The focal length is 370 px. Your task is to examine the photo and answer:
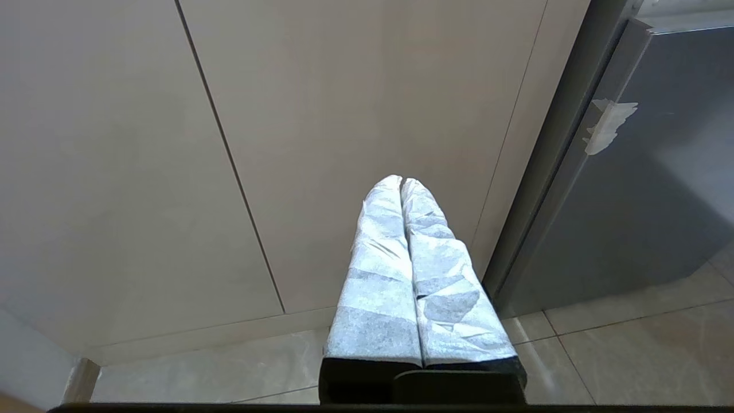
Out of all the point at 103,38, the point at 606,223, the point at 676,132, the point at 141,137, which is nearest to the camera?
the point at 103,38

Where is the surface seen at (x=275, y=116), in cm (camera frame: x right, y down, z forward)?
(-13.2, -13.6, 53.8)

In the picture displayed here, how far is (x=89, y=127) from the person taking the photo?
0.493 metres

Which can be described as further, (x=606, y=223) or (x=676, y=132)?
(x=606, y=223)

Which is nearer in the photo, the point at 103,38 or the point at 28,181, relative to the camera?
the point at 103,38

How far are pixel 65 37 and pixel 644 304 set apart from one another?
57.61 inches

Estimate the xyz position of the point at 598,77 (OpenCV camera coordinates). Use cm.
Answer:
(35.8, -20.7, 58.0)

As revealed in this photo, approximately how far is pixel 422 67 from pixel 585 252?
0.637 m

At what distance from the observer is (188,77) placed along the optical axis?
0.473 metres

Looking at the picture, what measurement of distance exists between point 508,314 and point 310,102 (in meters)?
0.856

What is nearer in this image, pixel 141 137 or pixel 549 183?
pixel 141 137

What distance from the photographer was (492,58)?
551mm

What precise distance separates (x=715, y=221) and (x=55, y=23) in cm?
131.5

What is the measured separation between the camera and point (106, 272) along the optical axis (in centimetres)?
70.2

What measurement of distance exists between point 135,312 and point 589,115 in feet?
3.186

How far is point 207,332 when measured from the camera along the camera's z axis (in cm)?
95.4

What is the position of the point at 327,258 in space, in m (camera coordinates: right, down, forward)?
(-0.089, 0.104, 0.822)

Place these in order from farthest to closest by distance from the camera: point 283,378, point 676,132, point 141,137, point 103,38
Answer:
1. point 283,378
2. point 676,132
3. point 141,137
4. point 103,38

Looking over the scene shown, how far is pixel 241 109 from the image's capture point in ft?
1.703

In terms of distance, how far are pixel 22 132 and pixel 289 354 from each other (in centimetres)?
76.0

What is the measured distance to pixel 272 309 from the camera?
36.71 inches

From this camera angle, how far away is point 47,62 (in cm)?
42.8

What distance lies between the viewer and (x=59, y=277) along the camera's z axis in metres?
0.685
